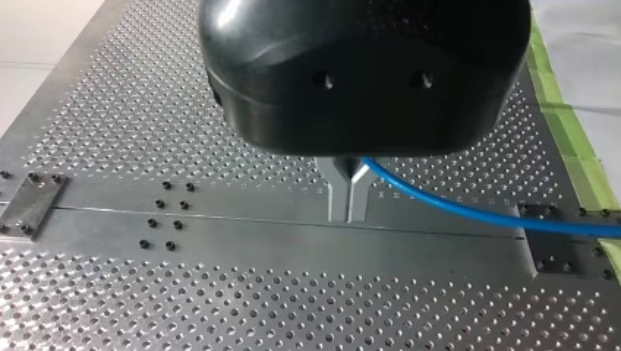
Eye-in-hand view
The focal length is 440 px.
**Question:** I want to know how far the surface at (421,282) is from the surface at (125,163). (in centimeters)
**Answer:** They're about 41.2 centimeters apart.

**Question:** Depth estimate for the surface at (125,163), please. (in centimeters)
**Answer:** It's roughly 60.0 centimeters from the lens.

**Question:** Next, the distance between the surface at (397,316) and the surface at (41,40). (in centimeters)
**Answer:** Somewhere around 76.7 centimeters.

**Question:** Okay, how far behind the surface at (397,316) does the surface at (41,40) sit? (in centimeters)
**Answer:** It's 32.2 centimeters deeper.

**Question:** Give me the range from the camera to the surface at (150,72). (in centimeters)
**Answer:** It's about 73.2 centimeters away.

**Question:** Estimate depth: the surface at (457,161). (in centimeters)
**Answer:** About 61.7 centimeters.

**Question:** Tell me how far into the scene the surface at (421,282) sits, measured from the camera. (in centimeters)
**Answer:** That's 49.2 centimeters.

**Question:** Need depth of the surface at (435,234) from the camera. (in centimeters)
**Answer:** It's roughly 53.5 centimeters from the lens.

